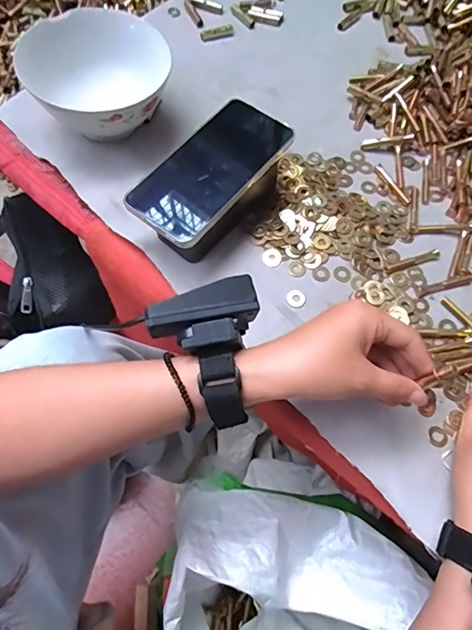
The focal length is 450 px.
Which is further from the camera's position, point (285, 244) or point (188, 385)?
point (285, 244)

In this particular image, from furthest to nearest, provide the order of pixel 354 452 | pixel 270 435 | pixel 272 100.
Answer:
pixel 270 435 > pixel 272 100 > pixel 354 452

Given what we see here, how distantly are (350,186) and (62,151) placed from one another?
0.996 ft

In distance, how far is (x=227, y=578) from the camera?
40.8 centimetres

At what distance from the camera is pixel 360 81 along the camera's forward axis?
535 mm

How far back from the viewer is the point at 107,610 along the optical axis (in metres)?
0.472

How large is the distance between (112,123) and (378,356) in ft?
1.064

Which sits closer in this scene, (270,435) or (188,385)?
(188,385)

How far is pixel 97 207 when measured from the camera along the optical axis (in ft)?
1.457

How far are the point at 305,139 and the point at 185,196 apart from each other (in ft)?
0.622

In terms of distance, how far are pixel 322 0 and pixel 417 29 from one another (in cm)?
13.2

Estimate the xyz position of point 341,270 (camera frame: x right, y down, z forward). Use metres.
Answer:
(0.101, -0.043, 0.428)

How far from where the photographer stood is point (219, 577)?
40.9 centimetres

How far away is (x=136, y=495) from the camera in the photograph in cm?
79.0

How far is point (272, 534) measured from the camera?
444 millimetres

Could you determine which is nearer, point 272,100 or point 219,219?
point 219,219

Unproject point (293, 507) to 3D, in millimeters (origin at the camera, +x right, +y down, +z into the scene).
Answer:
(61, 206, 476)

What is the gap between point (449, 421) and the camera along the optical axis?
1.216 feet

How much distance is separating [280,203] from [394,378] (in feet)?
0.744

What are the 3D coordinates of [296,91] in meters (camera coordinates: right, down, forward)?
(0.073, -0.272, 0.543)

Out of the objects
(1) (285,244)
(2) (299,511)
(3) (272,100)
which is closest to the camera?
(1) (285,244)

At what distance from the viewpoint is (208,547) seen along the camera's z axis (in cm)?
43.8

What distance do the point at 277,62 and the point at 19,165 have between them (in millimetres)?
335
